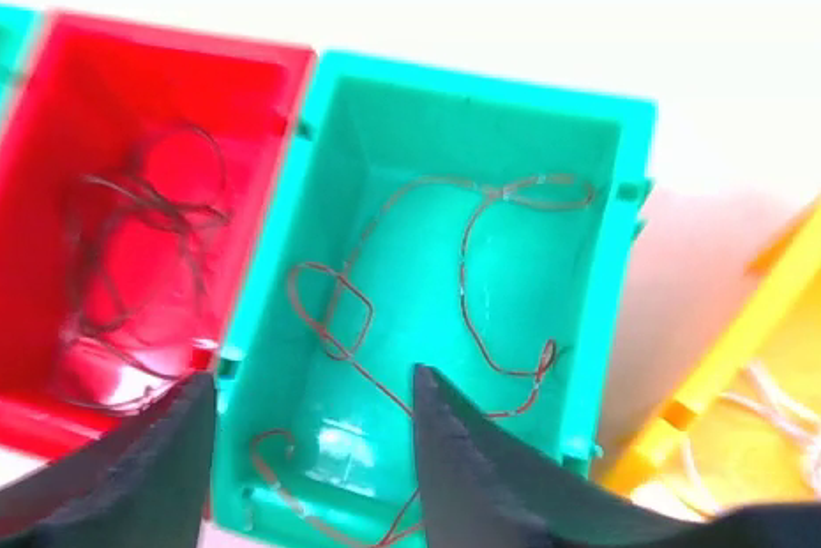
**Question:** How far do I shift left or right to line up with the yellow bin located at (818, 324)? [meters] Positive means right.
**Answer:** +0.194

**Question:** fingertips to the yellow bin, forward component along the gripper's pointing direction only? [meters]
**Answer:** 0.082

